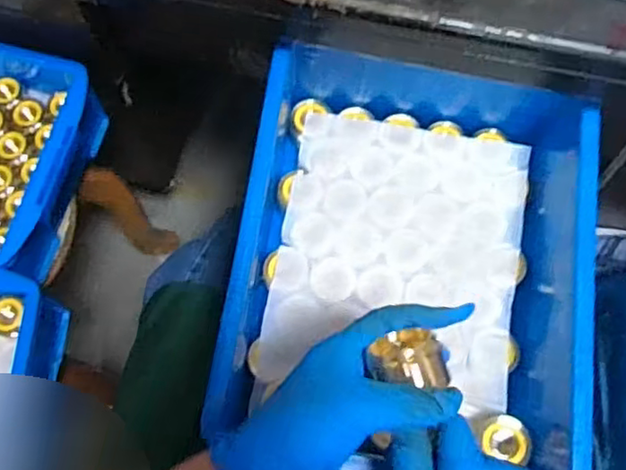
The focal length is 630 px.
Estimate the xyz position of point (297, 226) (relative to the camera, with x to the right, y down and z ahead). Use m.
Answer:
(-0.014, -0.007, 0.557)

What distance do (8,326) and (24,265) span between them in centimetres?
6.5

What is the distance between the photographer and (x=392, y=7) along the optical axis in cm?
44.4

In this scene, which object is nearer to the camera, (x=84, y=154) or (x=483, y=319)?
(x=483, y=319)

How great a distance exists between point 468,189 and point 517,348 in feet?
0.483

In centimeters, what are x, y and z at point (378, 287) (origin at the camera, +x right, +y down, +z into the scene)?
(5.6, 4.6, 55.0)

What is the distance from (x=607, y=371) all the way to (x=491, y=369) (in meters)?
0.293

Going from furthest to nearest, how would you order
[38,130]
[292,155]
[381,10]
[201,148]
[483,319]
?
[201,148] → [38,130] → [292,155] → [483,319] → [381,10]

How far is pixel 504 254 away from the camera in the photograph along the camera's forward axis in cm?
55.8

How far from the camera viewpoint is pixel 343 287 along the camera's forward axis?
547 mm

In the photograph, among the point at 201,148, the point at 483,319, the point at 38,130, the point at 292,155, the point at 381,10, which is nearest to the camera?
the point at 381,10

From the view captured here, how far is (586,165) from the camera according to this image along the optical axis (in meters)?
0.489

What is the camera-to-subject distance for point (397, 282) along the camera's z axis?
1.808 feet

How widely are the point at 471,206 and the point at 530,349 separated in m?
0.133

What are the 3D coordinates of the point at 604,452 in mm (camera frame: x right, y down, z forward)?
(325, 244, 718)

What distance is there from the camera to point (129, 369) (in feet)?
2.072

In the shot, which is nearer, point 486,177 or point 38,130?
point 486,177

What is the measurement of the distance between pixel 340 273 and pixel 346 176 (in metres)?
0.091

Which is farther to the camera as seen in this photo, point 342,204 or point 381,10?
point 342,204

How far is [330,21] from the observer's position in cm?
46.2

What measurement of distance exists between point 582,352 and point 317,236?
230mm

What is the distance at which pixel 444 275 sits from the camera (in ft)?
1.814

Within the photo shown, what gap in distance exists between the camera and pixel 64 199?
713 millimetres
